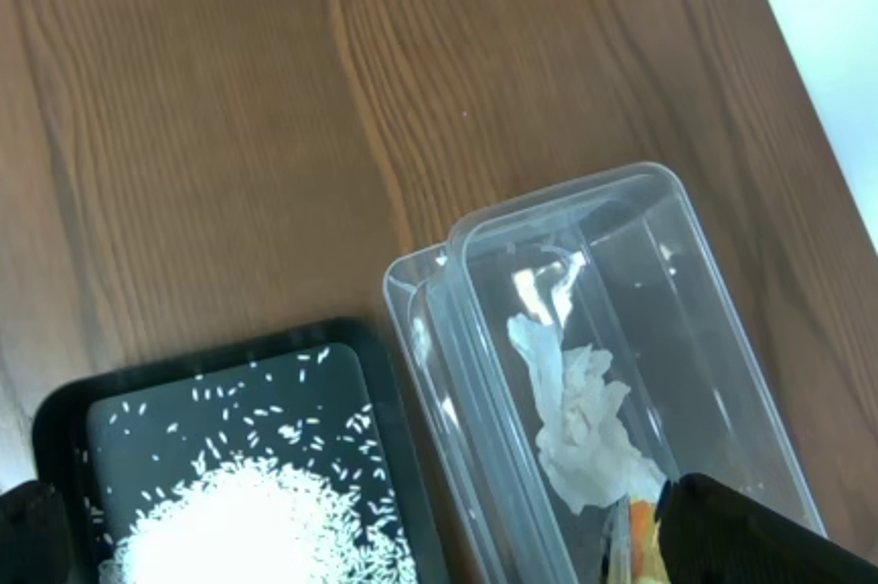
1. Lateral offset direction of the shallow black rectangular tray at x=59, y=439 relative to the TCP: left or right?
Left.
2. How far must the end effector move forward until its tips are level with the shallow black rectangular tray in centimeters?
21.3 centimeters.
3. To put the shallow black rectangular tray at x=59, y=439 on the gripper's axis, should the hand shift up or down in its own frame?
Down.
